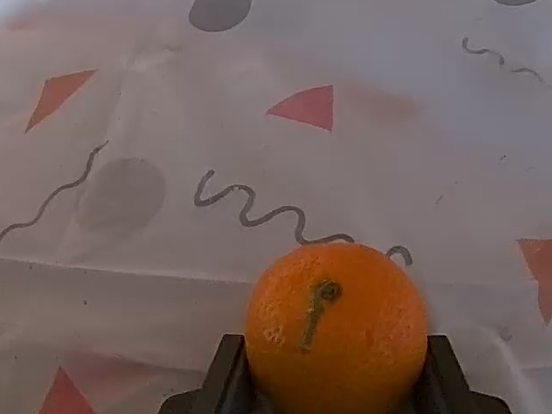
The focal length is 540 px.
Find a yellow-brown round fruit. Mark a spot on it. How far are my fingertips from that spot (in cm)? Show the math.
Where the fingertips would meet: at (336, 355), depth ≈ 12.9 cm
Yellow-brown round fruit: at (335, 321), depth ≈ 10.1 cm
Ahead = object depth - fingertip depth = 10.1 - 12.9 = -2.8 cm
Right of the fingertips ≈ 0.0 cm
Down from the fingertips ≈ -1.5 cm
Distance = √(ahead² + right² + down²) = √((-2.8)² + 0.0² + (-1.5)²) = 3.2 cm
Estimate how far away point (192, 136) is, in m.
0.176
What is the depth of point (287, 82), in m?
0.196
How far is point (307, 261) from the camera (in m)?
0.112
